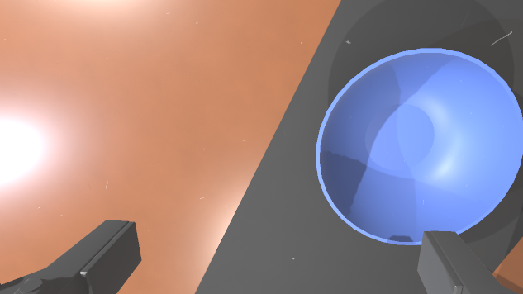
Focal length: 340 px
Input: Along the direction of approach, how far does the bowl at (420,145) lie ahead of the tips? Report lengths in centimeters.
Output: 20 centimeters
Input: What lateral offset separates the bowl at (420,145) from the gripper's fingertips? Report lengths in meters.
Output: right by 0.11 meters
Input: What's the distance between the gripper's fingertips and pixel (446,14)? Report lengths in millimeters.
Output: 261 millimeters
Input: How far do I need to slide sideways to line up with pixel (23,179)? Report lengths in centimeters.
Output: left by 28 centimeters
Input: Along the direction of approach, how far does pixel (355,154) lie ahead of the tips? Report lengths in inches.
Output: 8 inches
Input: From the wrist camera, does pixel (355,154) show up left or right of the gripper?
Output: right
